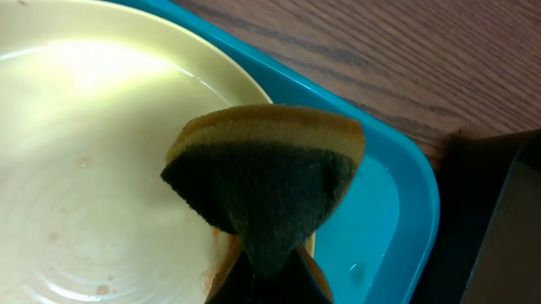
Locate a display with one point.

Not in this picture

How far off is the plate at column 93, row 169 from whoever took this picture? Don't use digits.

Twelve centimetres

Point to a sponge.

column 266, row 182

